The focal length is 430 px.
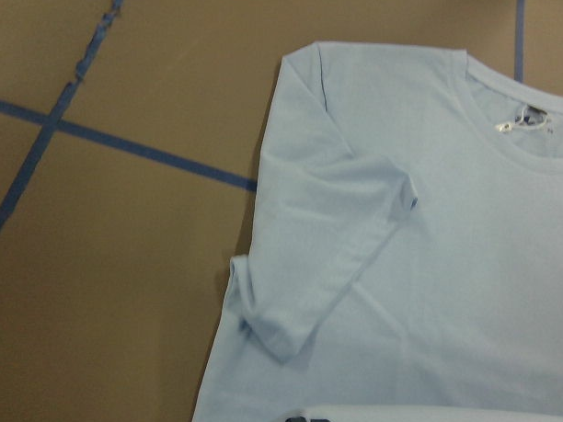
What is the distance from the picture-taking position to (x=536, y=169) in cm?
40.6

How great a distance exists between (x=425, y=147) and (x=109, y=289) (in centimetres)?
28.8

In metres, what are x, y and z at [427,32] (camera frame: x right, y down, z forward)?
(0.148, -0.181, 0.437)

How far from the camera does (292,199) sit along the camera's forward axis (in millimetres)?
345

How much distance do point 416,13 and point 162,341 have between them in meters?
0.40

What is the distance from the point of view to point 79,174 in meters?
0.32

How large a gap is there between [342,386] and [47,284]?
0.22m

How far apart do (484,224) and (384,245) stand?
98mm

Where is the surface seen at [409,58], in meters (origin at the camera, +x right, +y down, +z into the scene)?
(0.125, -0.149, 0.420)

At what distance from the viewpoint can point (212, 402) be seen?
0.28 meters

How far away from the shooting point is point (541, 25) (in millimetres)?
476

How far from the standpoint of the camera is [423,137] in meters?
0.39

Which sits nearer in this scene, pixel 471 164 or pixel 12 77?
pixel 12 77

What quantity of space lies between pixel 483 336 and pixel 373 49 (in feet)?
0.91

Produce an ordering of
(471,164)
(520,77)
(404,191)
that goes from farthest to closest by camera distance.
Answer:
(520,77)
(471,164)
(404,191)

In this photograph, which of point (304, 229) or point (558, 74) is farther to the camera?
point (558, 74)

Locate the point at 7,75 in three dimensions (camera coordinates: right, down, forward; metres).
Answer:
(-0.214, -0.106, 0.333)

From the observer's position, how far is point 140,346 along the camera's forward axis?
288 mm

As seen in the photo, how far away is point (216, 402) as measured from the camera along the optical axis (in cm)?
28.5

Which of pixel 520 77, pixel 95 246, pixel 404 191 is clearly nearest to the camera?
pixel 95 246

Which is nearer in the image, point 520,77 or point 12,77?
point 12,77

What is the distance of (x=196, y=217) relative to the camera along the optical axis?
325 millimetres

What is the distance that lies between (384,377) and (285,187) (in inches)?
6.37
